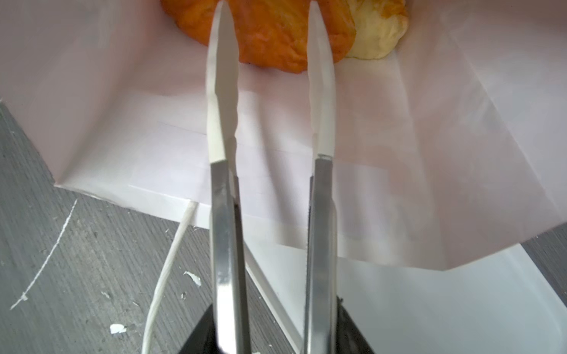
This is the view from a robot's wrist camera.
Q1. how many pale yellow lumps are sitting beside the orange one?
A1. just one

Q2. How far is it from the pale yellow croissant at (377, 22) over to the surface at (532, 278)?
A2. ~268 mm

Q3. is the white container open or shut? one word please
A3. open

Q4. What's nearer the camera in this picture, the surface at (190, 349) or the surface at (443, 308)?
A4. the surface at (190, 349)

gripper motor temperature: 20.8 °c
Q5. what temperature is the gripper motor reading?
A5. the gripper motor is reading 20.8 °c.

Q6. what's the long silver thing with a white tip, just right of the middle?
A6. a gripper finger

